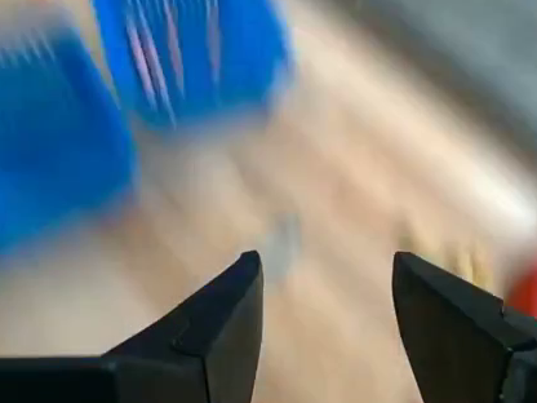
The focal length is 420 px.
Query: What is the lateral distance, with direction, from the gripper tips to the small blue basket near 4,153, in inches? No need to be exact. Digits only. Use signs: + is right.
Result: -8
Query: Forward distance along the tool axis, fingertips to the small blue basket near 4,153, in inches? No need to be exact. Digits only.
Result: 7
